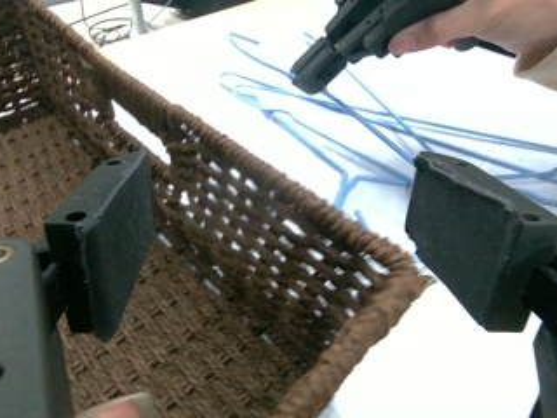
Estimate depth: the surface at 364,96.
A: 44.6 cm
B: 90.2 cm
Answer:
A
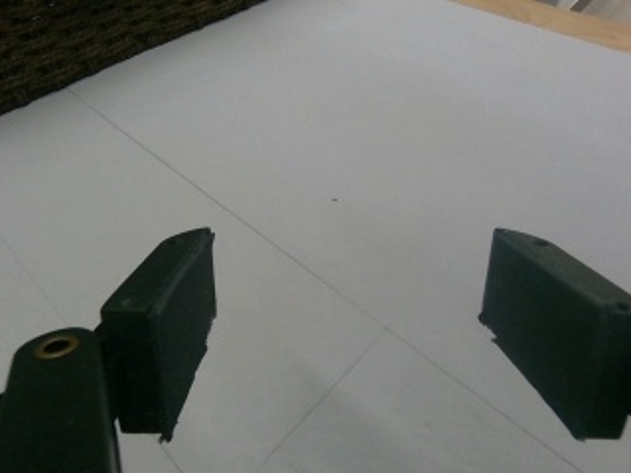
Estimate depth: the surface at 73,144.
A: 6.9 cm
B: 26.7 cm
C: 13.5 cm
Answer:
B
